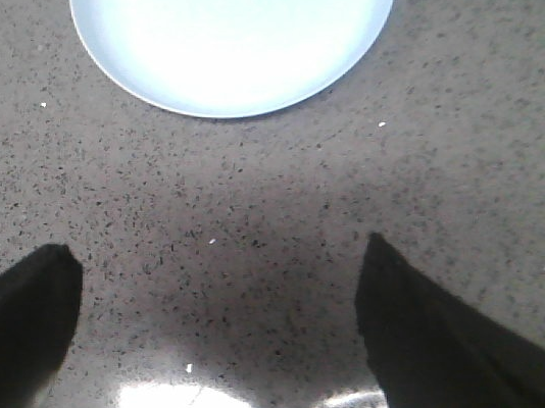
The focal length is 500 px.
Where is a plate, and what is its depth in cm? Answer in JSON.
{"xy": [210, 32], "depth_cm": 29.6}
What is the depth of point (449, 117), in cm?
26.2
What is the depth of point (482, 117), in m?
0.260
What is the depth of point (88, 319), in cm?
25.2
